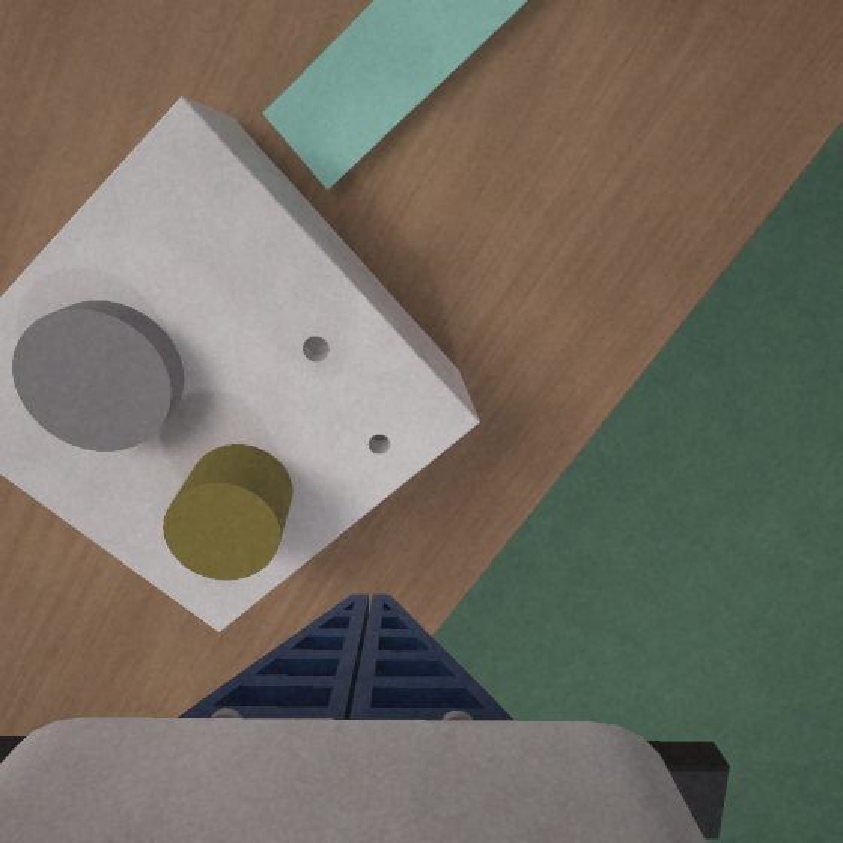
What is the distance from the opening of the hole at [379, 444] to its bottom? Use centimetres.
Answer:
approximately 1.2cm
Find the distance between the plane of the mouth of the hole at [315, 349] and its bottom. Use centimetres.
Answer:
approximately 0.8cm
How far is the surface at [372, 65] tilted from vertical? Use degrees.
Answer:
approximately 90 degrees
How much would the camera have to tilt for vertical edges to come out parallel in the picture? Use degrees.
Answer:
approximately 67 degrees
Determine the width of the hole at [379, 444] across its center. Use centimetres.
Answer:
approximately 0.7cm
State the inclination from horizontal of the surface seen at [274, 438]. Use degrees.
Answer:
approximately 0 degrees
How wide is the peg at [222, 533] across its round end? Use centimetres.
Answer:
approximately 3.4cm
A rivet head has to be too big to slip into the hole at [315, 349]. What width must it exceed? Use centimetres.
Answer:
approximately 0.8cm
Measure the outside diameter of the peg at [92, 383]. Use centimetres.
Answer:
approximately 4.3cm
